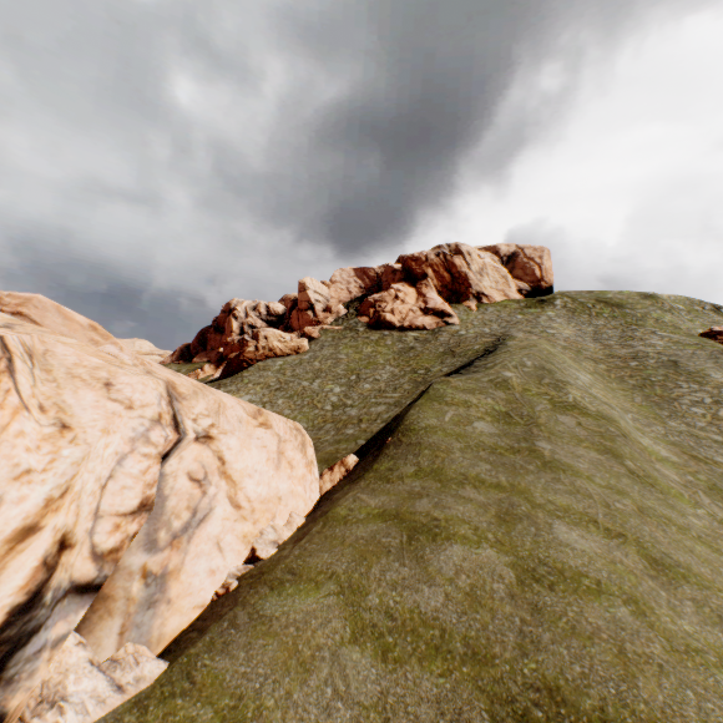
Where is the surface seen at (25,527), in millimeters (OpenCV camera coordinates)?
(-5491, 2716, 6463)

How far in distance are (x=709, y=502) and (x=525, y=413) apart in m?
7.73

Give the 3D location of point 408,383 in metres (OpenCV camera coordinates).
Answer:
(4.37, 2.03, 37.61)

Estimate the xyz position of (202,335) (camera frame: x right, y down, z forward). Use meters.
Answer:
(-28.92, -4.67, 71.99)

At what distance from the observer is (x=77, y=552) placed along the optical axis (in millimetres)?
7586

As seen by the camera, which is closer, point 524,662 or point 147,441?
point 524,662

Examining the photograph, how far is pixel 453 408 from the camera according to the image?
69.1 ft

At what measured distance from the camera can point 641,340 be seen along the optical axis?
43.6 m

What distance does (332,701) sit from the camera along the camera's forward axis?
25.4 ft

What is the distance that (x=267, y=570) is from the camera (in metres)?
11.4

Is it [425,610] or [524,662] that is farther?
[425,610]

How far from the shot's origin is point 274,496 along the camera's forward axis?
1503 cm

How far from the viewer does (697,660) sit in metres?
8.31

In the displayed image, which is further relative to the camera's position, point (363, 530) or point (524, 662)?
point (363, 530)

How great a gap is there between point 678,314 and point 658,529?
180 ft

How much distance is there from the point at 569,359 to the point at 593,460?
1842cm

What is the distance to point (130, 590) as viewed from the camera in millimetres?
9702

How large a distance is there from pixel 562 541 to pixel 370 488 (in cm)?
666

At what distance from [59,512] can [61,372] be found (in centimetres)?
347

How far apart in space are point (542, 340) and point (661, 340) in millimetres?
17939

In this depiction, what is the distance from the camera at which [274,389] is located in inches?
1582

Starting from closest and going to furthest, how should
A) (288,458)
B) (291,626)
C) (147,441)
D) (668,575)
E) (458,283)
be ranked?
(291,626)
(147,441)
(668,575)
(288,458)
(458,283)

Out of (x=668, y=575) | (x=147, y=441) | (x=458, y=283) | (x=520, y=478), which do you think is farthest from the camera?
(x=458, y=283)
